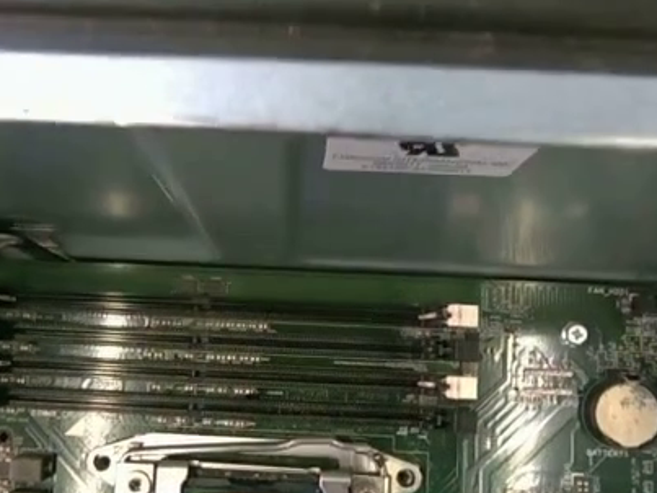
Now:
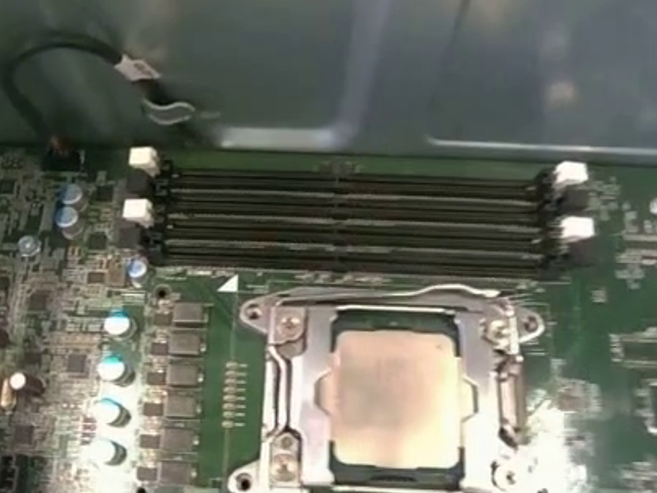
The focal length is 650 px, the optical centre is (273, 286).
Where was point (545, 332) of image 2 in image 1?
[422, 486]
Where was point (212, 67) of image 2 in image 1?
[19, 216]
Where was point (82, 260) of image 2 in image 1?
out of view
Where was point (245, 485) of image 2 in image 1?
out of view
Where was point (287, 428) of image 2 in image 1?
out of view
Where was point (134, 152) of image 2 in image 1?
out of view
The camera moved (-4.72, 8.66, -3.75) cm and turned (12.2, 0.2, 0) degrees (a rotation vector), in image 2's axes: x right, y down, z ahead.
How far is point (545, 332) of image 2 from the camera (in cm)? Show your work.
In image 1: (422, 486)
Lens distortion: small
Corrected for the turn = (422, 486) rotated by (-12.2, -0.2, 0) degrees = (434, 651)
Shift in y = 651 - 332 = 319 px
Pixels from centre = 651 - 286 = 365 px
Depth = (focal length * move down - pixels from centre * move ahead) / shift = (650 * 8.66 - 365 * (-3.75)) / 319 = (5629 - (-1368.75)) / 319 = 6997.75 / 319 = 21.9 cm
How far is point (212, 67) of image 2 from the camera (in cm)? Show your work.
In image 1: (19, 216)
Lens distortion: small
Corrected for the turn = (19, 216) rotated by (-12.2, -0.2, 0) degrees = (16, 355)
Shift in y = 355 - 67 = 288 px
Pixels from centre = 355 - 286 = 69 px
Depth = (focal length * move down - pixels from centre * move ahead) / shift = (650 * 8.66 - 69 * (-3.75)) / 288 = (5629 - (-258.75)) / 288 = 5887.75 / 288 = 20.4 cm
